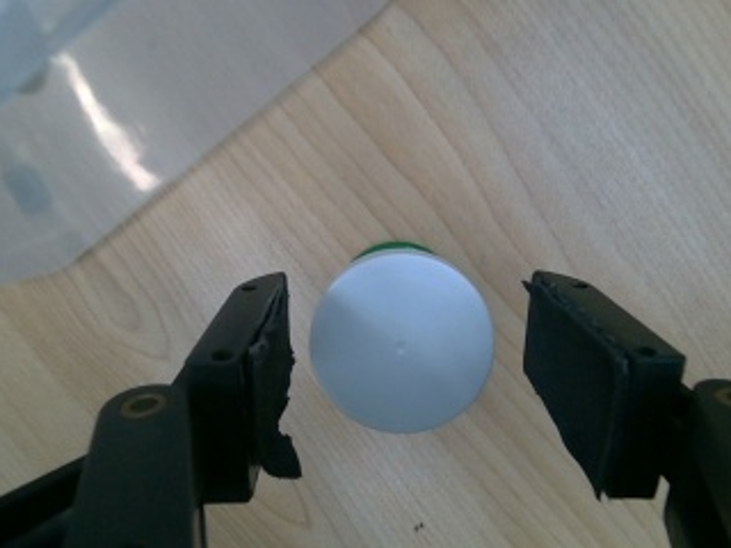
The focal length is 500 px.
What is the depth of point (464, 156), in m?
0.154
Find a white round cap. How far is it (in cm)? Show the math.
Position in the image: (403, 325)
Edges: (338, 278), (465, 406)
Apparent size = sqrt((465 - 338)^2 + (406 - 278)^2) = 180 px
Real size ≈ 3.9 cm
Depth = focal length * real size / apparent size = 500 * 3.9 / 180 = 10.8 cm
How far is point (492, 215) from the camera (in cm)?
15.6
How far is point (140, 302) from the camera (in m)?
0.163
